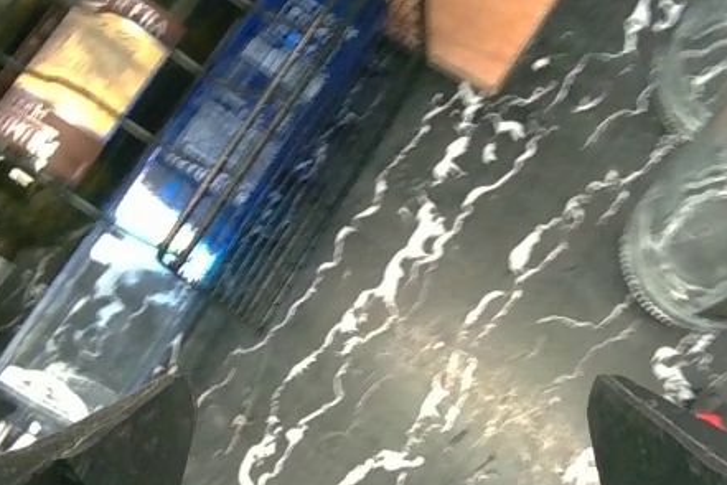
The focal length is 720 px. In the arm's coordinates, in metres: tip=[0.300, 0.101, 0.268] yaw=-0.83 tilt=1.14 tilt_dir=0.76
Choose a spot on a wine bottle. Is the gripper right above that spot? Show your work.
Wine bottle: pixel (56, 155)
Spot straight below the gripper: (410, 451)
Offset right in the picture ≈ -0.174 m
Offset up in the picture ≈ 0.143 m
Picture right, in the arm's axes = (cos(yaw), sin(yaw)) = (cos(-0.83), sin(-0.83)) = (0.675, -0.738)
Picture up, in the arm's axes = (-sin(yaw), cos(yaw)) = (0.738, 0.675)
Move = offset right × picture right + offset up × picture up = -0.174 × (0.675, -0.738) + 0.143 × (0.738, 0.675) = (-0.012, 0.225) m
New position = tip + move = (0.300, 0.101) + (-0.012, 0.225) = (0.288, 0.326) m
Distance to move = √((-0.012)² + 0.225²) = 0.225 m
Lined up (within 0.02 m)? 0.225 ≥ 0.02, so no
